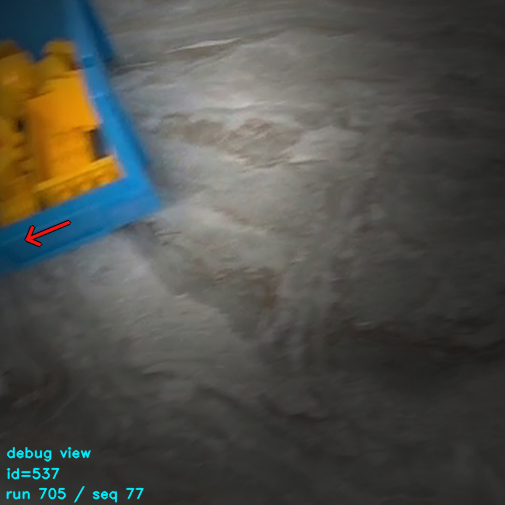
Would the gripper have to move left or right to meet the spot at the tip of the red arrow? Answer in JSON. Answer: {"answer": "left"}
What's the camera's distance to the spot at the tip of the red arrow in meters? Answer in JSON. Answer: {"answer_m": 0.392}
